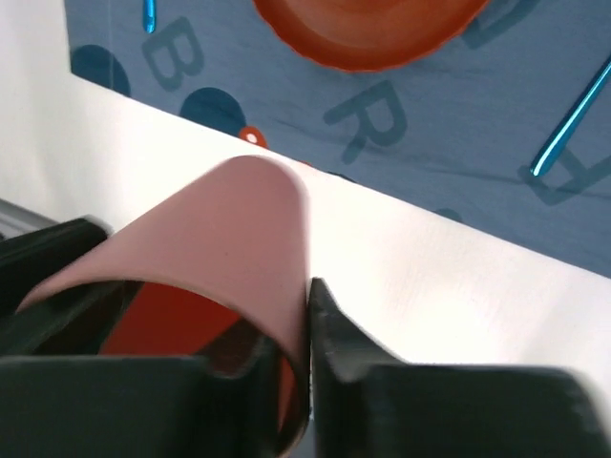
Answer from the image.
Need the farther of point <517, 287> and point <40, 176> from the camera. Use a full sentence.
When point <517, 287> and point <40, 176> are compared by camera distance, the farther is point <40, 176>.
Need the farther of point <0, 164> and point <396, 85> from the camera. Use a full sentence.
When point <0, 164> and point <396, 85> are compared by camera distance, the farther is point <0, 164>.
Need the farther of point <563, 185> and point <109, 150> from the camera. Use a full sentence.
When point <563, 185> and point <109, 150> are compared by camera distance, the farther is point <109, 150>.
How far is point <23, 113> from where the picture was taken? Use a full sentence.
Point <23, 113> sits 415 mm from the camera.
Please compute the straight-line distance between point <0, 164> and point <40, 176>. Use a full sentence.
Measured in 3D, the distance from point <0, 164> to point <40, 176> is 70 mm.
